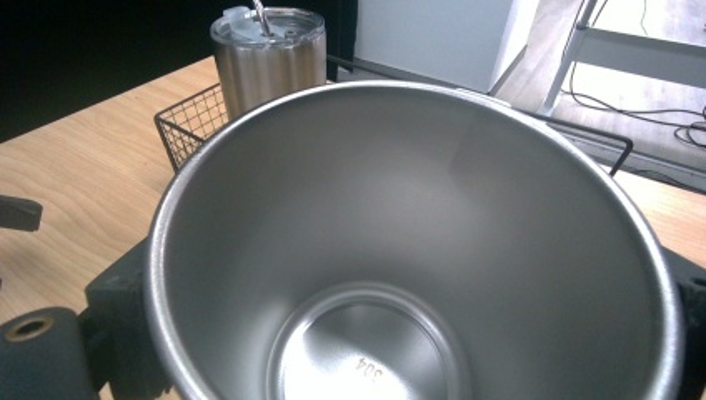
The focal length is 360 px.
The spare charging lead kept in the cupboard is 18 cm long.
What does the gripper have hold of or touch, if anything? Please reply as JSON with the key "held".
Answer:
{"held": "open stainless steel container"}
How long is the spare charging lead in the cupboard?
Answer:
The spare charging lead is 18 cm long.
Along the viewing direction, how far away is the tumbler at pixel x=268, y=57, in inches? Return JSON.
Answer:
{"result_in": 10.0}
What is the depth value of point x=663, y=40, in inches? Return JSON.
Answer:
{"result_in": 56.1}
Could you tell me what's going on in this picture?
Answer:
A close view looks down into an empty, shiny metal container between black gripper parts, with a wire basket and a steel tumbler behind it on a wooden table.
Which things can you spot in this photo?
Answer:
I can see a large open metal container, a lidded steel tumbler with a straw, a black wire basket, a wooden table and some cables on the floor.
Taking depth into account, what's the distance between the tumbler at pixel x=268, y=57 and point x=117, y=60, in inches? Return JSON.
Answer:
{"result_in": 35.1}
